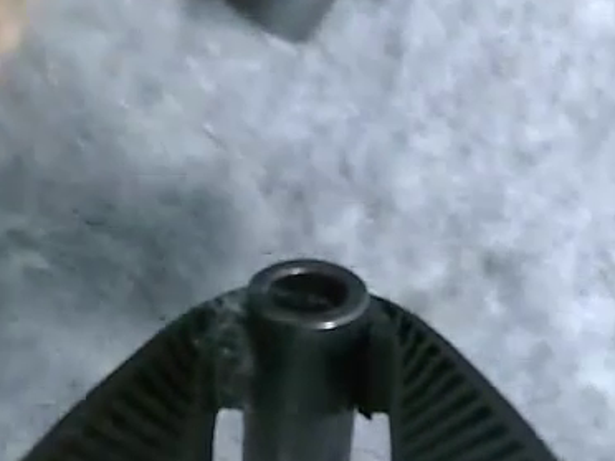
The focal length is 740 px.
Prompt: Give me the depth of the point at <275, 407>. Measure in mm. Digits only.
Response: 117

Prompt: Depth reading at the point at <328, 324> (mm)? Digits only.
Response: 110

Prompt: In this picture, how far from the camera is the point at <338, 7> (mm)? Digits only.
Response: 128

